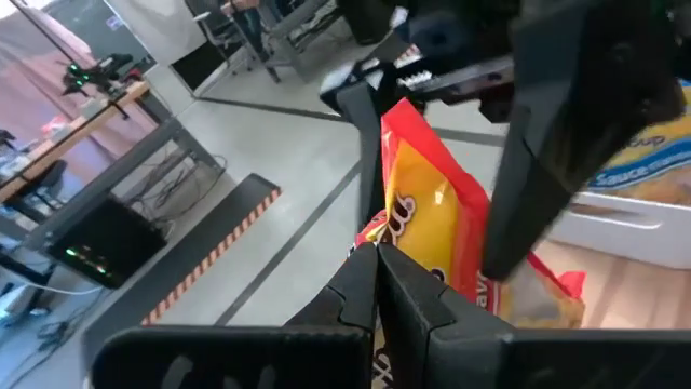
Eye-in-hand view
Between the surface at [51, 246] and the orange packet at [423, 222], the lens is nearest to the orange packet at [423, 222].
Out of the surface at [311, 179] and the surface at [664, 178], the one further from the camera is the surface at [311, 179].
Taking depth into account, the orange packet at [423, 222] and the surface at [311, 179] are 7 ft apart.
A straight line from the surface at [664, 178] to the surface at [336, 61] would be 11 ft long.
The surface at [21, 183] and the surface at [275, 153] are 5 ft apart.
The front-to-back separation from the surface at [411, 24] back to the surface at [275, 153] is 8 ft.
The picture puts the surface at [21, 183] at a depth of 7 ft.
